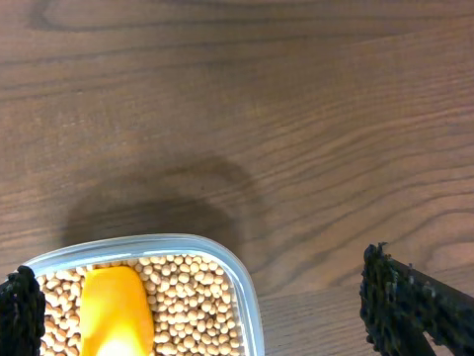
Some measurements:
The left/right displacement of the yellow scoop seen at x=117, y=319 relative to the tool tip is 4 centimetres left.
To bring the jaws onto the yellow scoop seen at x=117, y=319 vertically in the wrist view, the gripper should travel 8 centimetres down.
